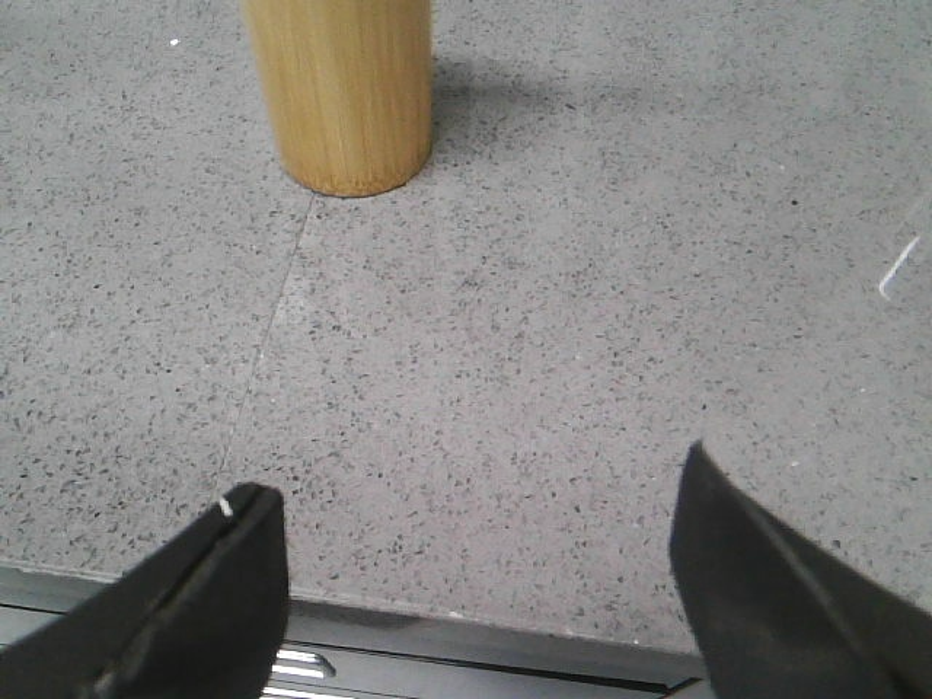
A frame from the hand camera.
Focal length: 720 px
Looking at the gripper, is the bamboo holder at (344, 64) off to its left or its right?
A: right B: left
B
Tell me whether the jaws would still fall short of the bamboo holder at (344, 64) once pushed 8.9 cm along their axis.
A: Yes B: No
A
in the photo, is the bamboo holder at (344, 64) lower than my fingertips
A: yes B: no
B
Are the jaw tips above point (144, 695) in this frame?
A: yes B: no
A
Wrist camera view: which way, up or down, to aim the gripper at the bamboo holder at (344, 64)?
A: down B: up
B
